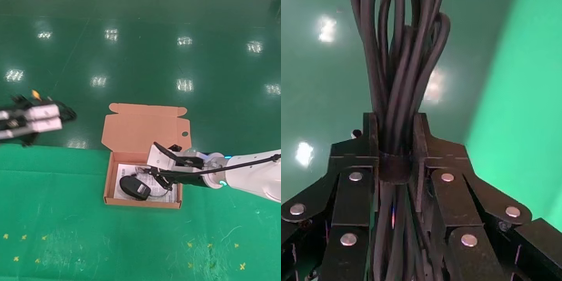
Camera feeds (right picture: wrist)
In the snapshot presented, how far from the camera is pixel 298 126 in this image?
2.319ft

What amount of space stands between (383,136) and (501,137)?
297 millimetres

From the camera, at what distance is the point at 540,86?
0.40m

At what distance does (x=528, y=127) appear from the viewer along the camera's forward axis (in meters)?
0.42

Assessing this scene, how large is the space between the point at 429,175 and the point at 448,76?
1.144ft

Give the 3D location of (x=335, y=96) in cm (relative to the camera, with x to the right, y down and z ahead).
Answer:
(-13.7, -7.0, 61.8)

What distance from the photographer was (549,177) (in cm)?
41.4

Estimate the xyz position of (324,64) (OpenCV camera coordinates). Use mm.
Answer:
(-158, -122, 623)

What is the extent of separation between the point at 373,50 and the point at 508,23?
288 mm

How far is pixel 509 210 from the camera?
0.11 metres

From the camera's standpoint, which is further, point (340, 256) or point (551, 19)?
point (551, 19)

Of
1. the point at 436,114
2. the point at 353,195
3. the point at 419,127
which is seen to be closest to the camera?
the point at 353,195

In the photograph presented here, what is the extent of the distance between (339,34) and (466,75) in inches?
9.27

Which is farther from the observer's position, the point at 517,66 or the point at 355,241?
the point at 517,66

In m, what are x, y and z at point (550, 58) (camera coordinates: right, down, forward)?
(0.122, -0.079, 0.390)

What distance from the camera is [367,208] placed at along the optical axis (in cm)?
10.7

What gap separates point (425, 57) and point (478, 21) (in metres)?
0.30

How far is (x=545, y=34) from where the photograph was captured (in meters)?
0.39

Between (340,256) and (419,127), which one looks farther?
(419,127)

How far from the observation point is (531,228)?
0.11m

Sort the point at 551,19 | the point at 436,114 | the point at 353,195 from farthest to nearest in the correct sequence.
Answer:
the point at 436,114
the point at 551,19
the point at 353,195

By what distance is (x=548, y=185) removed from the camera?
41.6 centimetres

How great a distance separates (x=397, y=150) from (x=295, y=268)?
69 millimetres
